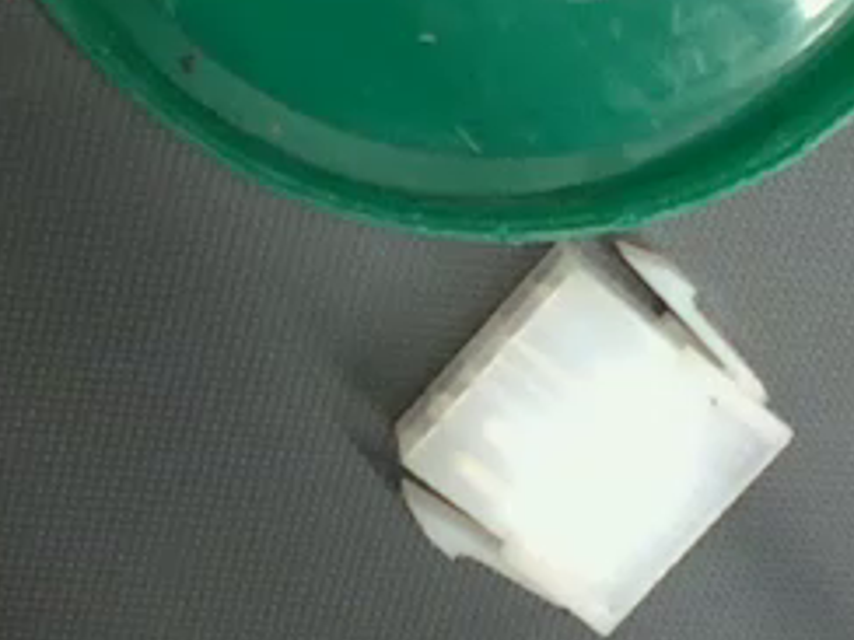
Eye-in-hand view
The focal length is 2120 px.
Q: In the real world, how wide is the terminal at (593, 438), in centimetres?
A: 3 cm.
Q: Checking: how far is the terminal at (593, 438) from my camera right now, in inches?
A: 7 in.
